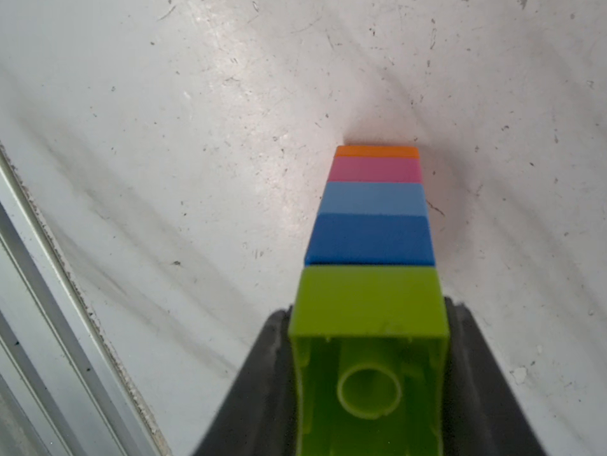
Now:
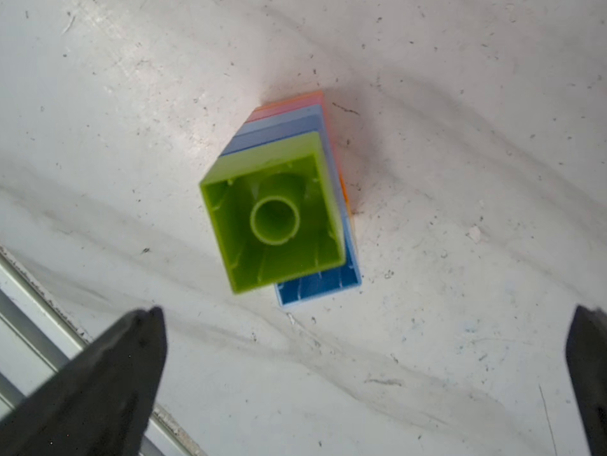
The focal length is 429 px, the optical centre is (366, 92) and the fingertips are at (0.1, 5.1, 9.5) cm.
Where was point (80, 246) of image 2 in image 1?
[113, 234]
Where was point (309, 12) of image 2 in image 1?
[431, 92]
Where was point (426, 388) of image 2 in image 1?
out of view
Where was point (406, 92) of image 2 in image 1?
[504, 211]
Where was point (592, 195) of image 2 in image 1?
out of view
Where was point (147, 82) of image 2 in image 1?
[230, 101]
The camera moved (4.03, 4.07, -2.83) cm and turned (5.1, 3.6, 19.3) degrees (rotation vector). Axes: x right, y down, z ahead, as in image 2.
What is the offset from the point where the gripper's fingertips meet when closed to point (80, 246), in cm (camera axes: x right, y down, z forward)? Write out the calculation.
In image 1: (113, 234)
Lens distortion: small
Without the rotation = (113, 234) rotated by (-5.1, -3.6, -19.3) degrees = (137, 371)
Parallax in y = 371 - 246 = 125 px
Pixels from centre = 371 - 92 = 279 px
Depth = (focal length * move down - pixels from centre * move ahead) / parallax = (429 * 4.07 - 279 * (-2.83)) / 125 = (1746.03 - (-789.57)) / 125 = 2535.6 / 125 = 20.3 cm
Right of the camera: about -13.6 cm
Down from the camera: about 6.8 cm
From the fingertips = (right, down, depth) - fingertips = (-13.6, 6.8, 20.3) - (0.1, 5.1, 9.5) = (-13.7, 1.7, 10.8) cm
If I closed now, would that point be between the fingertips? no
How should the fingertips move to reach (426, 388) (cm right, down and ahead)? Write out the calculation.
In image 1: out of view, so can't triangulate
Depth: about 22.8 cm
Right of the camera: about 3.2 cm
Down from the camera: about 14.7 cm
From the fingertips = (right, down, depth) - fingertips = (3.2, 14.7, 22.8) - (0.1, 5.1, 9.5) = (3.1, 9.6, 13.3) cm
If I closed now, would that point be between the fingertips? no
